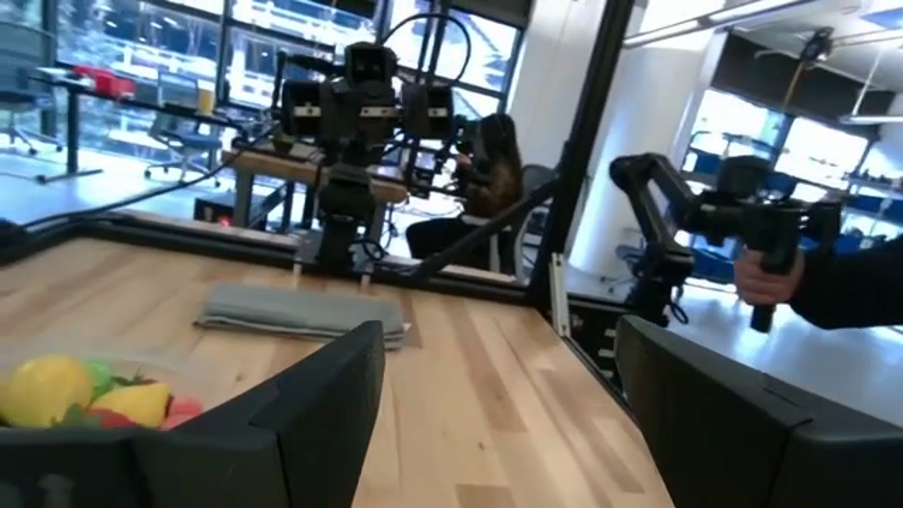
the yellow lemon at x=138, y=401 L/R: Left
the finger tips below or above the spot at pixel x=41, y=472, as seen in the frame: Above
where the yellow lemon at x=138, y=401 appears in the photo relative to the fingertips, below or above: Below
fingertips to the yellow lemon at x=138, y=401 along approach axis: 6 in
